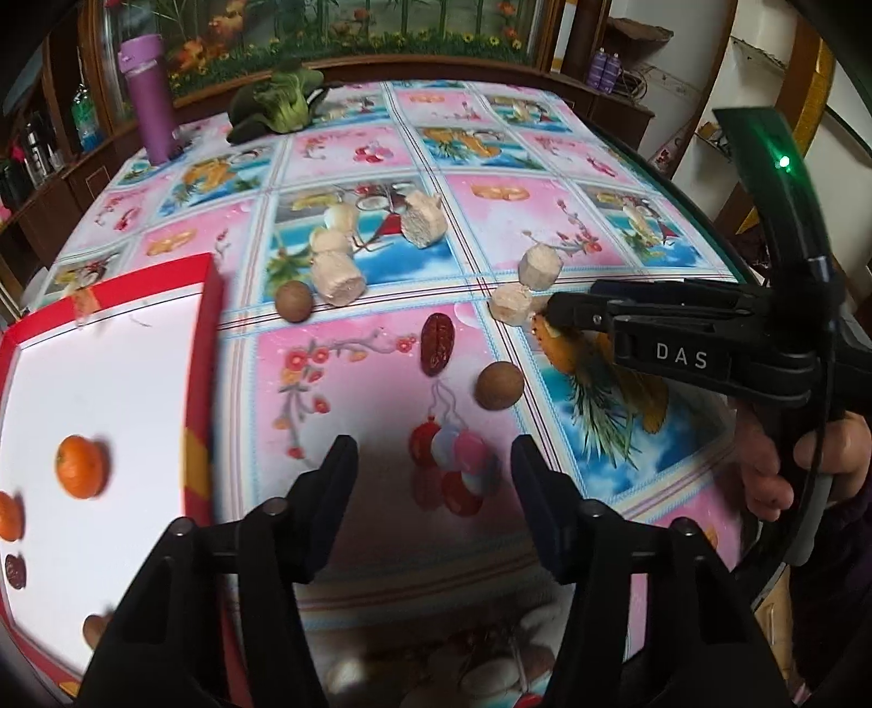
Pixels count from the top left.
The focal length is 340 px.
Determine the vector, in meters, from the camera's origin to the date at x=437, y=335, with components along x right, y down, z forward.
[0.002, -0.011, 0.157]
